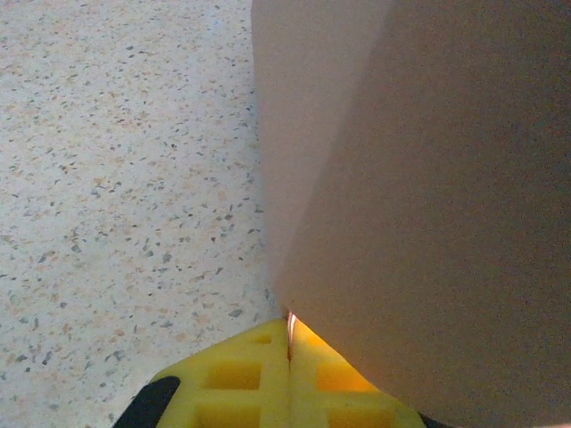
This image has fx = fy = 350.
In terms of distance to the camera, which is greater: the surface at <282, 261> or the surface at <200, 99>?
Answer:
surface at <200, 99>
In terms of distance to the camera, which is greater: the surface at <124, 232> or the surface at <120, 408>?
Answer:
surface at <124, 232>
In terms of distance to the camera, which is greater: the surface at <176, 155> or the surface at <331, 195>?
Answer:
surface at <176, 155>
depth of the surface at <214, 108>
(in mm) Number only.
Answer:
182
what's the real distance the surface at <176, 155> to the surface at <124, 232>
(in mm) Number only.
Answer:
44
